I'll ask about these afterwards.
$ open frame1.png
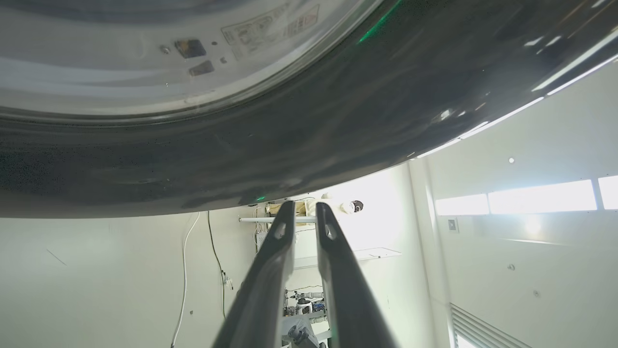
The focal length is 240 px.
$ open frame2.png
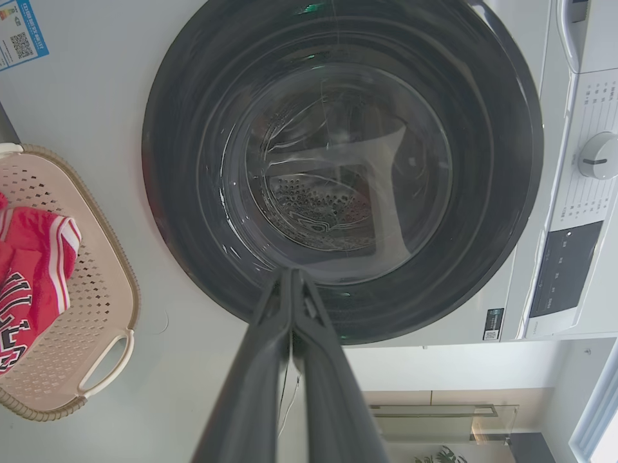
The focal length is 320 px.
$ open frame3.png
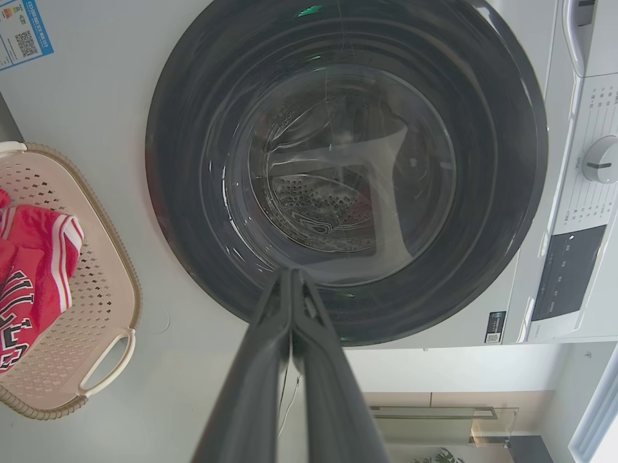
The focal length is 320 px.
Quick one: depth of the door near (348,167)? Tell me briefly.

The distance from the camera to the door near (348,167) is 429mm.

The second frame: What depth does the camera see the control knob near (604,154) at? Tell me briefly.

The depth of the control knob near (604,154) is 359mm.

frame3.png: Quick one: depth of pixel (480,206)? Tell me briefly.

The estimated depth of pixel (480,206) from the camera is 363mm.

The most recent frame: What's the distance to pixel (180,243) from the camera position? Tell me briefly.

Seen from the camera, pixel (180,243) lies at a depth of 404mm.

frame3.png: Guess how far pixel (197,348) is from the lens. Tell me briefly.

Relative to the camera, pixel (197,348) sits at a depth of 542mm.

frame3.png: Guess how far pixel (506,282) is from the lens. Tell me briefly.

The depth of pixel (506,282) is 448mm.

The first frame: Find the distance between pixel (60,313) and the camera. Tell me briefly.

Along the camera's viewing axis, pixel (60,313) is 473mm out.

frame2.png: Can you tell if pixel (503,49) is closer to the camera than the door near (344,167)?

Yes

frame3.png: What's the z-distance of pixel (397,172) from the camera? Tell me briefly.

The camera sees pixel (397,172) at a depth of 413mm.

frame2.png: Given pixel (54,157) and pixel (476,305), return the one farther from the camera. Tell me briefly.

Between pixel (54,157) and pixel (476,305), the greater distance from the camera belongs to pixel (476,305).

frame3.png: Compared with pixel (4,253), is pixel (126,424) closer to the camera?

No

